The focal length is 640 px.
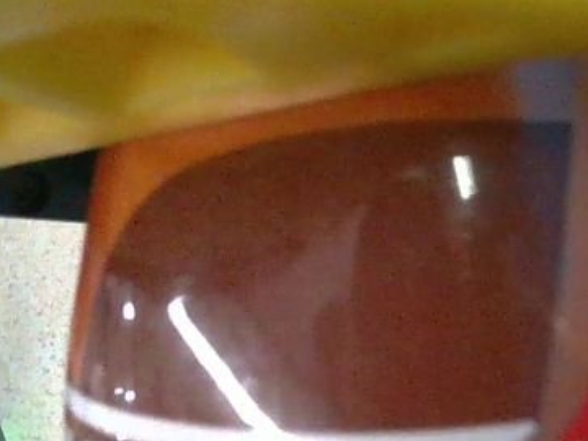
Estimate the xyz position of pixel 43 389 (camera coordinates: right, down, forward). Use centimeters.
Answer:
(-17.8, 12.2, 47.2)

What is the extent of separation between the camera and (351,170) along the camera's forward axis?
56 millimetres

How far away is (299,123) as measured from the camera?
0.187ft

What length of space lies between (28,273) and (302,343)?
557 mm

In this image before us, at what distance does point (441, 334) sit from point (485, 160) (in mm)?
16

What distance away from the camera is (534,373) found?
53 mm

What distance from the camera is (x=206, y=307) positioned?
5.6cm

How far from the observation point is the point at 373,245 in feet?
0.18

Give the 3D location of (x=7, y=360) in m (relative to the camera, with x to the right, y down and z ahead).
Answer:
(-0.218, 0.108, 0.509)

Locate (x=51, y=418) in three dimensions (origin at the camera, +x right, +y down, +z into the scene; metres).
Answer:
(-0.166, 0.137, 0.451)

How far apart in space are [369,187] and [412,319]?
12 mm

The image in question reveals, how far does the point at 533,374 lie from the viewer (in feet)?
0.17

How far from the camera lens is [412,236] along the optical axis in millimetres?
54

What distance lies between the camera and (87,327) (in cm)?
6.6

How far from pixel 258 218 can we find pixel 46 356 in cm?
48.2

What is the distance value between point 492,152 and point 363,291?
0.02m

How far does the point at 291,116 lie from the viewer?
57mm
